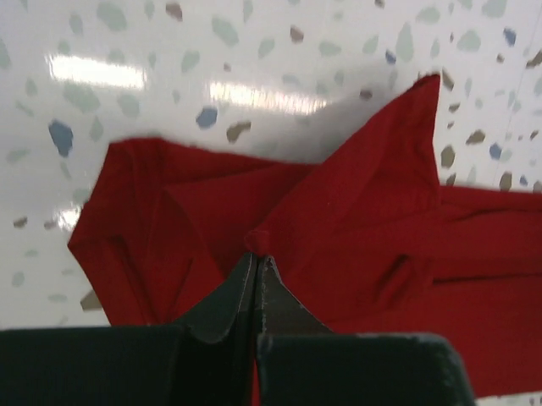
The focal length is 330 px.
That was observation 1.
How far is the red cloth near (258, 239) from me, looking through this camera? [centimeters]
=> 15.7 centimetres.
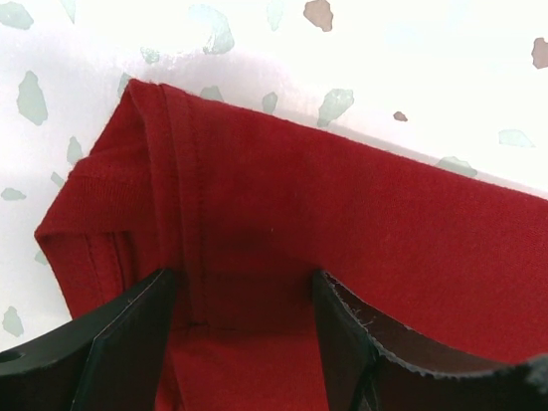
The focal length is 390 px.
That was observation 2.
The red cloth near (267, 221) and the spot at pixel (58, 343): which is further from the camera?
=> The red cloth near (267, 221).
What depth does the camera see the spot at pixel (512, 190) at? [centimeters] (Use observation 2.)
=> 14.6 centimetres.
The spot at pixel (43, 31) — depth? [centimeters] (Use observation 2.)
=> 12.3 centimetres.
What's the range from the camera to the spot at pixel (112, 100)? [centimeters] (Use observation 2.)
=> 13.1 centimetres.
